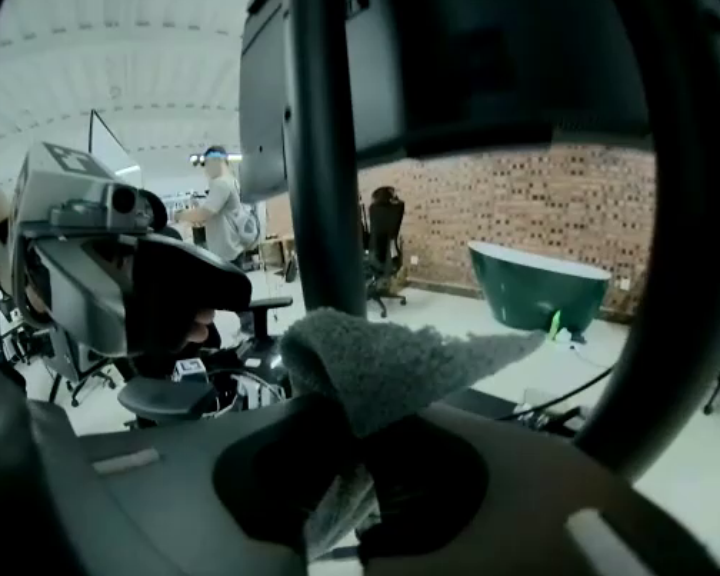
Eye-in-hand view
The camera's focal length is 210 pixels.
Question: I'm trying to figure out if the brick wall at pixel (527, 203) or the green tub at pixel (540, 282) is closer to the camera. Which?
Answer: That's the green tub.

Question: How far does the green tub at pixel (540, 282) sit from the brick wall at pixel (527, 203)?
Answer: About 0.92 metres.

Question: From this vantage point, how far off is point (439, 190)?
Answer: Close to 2.31 metres.

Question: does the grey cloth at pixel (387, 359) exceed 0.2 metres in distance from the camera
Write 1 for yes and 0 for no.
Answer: 0

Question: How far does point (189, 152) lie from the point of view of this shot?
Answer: It's roughly 3.06 metres from the lens.

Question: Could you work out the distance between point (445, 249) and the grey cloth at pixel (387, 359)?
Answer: Roughly 2.69 metres.

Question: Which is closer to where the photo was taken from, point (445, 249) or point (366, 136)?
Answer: The nearer one is point (366, 136).

